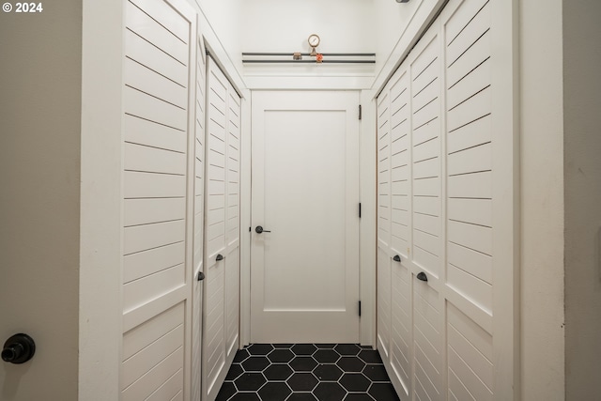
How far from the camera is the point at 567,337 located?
55 cm

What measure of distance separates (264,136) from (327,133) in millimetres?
527

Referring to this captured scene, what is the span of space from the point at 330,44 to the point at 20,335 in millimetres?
2436

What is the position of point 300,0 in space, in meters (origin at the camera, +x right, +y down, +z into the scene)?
(0.00, -1.67, 2.18)

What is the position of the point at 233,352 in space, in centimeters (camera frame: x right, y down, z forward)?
(-50, 113, 194)

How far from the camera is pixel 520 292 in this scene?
0.66 metres

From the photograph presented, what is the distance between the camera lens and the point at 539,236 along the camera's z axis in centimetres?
61

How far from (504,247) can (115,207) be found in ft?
3.54

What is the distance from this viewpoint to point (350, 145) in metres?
2.17

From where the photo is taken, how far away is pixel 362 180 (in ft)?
7.07

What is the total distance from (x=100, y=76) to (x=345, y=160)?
1733 millimetres

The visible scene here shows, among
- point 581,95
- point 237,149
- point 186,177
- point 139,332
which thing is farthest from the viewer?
point 237,149

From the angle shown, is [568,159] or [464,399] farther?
[464,399]

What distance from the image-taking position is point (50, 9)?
2.17 feet

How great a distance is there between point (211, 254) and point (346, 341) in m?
1.41

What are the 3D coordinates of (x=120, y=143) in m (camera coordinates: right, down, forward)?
(-0.52, -0.17, 0.75)

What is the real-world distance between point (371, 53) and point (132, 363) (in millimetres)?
2438

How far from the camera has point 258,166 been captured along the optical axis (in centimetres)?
216

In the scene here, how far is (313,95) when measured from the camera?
2.18m

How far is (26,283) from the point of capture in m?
0.66

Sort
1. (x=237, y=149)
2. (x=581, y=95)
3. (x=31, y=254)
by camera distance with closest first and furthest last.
(x=581, y=95) < (x=31, y=254) < (x=237, y=149)

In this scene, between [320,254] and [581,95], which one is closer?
[581,95]

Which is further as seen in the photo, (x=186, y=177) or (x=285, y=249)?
(x=285, y=249)
